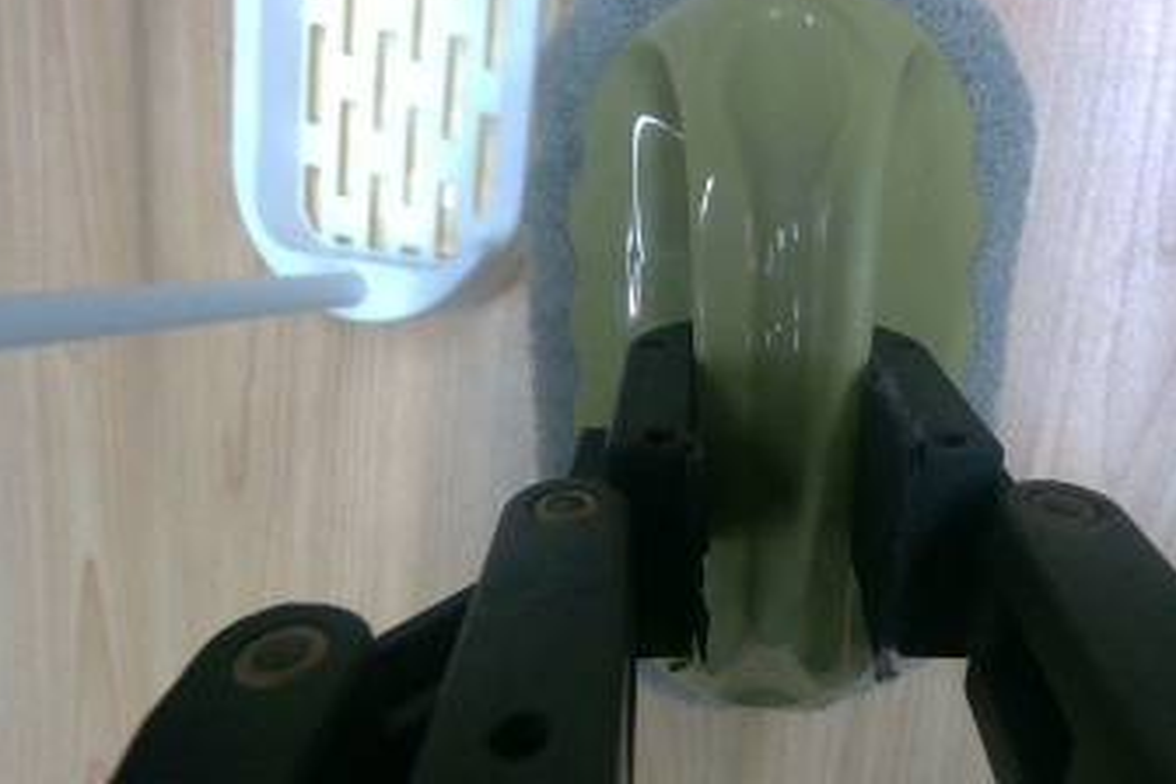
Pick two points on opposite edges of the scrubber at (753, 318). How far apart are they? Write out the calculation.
True size ≈ 8.1 cm
Endpoints: (534, 293), (1004, 347)
Size in pixels = √((1004 − 534)² + (347 − 293)²) = 473 px
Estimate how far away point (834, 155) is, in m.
0.091
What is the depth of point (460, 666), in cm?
5.4
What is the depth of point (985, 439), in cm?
7.8
